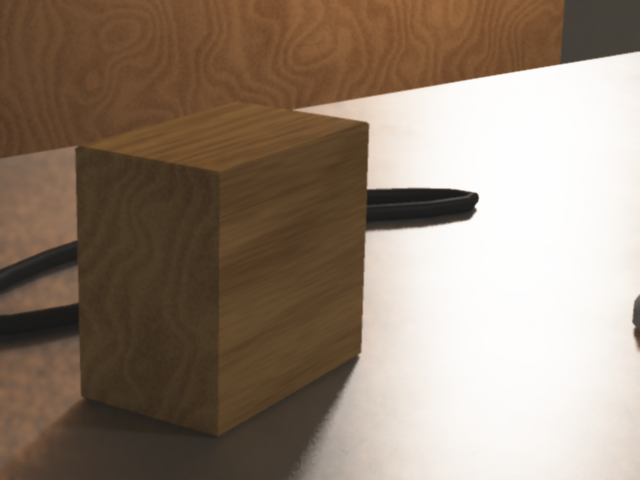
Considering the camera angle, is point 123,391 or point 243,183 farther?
point 123,391

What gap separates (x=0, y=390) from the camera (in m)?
0.356

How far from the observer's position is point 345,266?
0.368 m

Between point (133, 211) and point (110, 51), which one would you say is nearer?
point (133, 211)

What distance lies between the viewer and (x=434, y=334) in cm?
39.9

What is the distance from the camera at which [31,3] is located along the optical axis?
0.876 metres

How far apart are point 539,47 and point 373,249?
768mm

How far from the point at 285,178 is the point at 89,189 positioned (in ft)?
0.142

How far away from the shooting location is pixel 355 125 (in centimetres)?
36.1

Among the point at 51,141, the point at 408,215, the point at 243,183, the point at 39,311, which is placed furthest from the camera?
the point at 51,141

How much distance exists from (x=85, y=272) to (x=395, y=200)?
194 mm

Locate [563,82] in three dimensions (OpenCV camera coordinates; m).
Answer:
(0.119, -0.077, 0.742)

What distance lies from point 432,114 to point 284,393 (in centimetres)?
32.7

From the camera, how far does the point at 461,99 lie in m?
0.696

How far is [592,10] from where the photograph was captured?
11.930 ft

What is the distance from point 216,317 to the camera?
12.79 inches

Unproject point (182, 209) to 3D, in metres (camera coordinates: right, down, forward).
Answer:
(-0.029, -0.006, 0.323)
